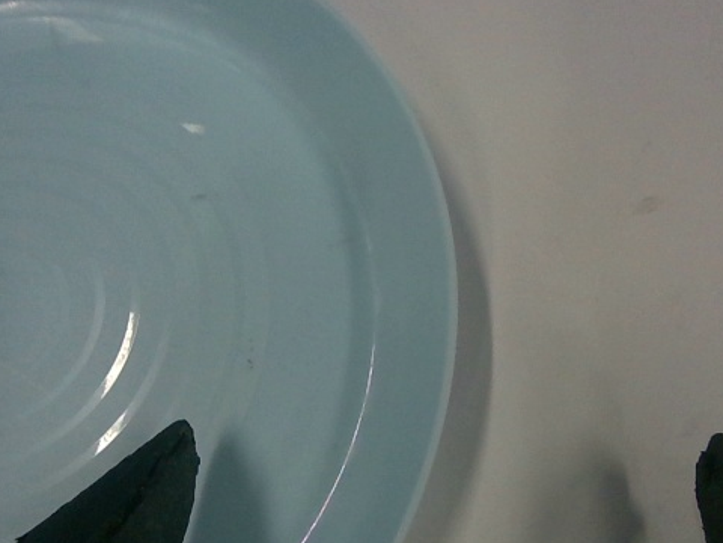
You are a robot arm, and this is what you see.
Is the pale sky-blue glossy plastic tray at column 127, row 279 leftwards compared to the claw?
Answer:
Yep.
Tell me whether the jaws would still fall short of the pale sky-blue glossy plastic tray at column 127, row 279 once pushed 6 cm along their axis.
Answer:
Nope.
